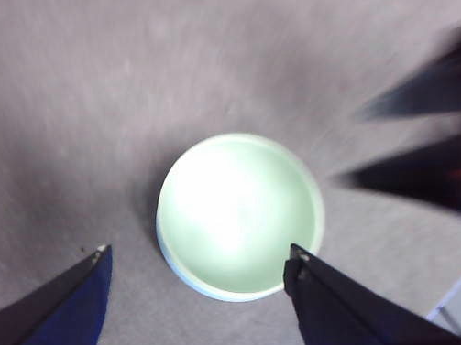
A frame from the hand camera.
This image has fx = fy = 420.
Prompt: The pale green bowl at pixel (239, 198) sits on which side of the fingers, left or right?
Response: Right.

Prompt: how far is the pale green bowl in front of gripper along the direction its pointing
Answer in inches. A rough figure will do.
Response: 11 inches.

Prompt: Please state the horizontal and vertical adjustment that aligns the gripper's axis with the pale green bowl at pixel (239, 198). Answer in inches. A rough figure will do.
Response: 2 inches right and 4 inches down.

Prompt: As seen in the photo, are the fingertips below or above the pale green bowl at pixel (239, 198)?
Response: Below.

